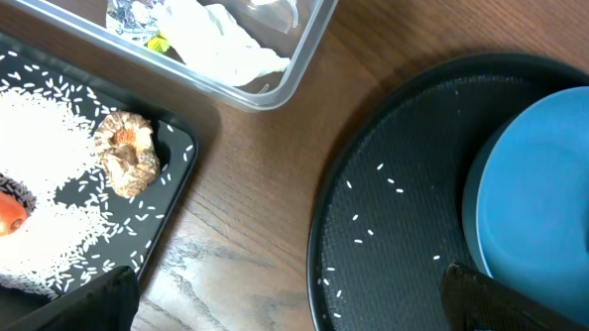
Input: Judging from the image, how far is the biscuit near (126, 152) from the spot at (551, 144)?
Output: around 37.6 centimeters
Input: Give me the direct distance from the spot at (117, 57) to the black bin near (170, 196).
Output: around 12.0 centimeters
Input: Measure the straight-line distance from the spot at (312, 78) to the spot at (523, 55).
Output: around 19.4 centimeters
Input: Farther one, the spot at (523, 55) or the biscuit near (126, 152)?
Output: the spot at (523, 55)
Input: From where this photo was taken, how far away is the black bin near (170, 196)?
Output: around 26.1 centimeters
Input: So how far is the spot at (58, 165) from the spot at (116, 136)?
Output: around 5.7 centimeters
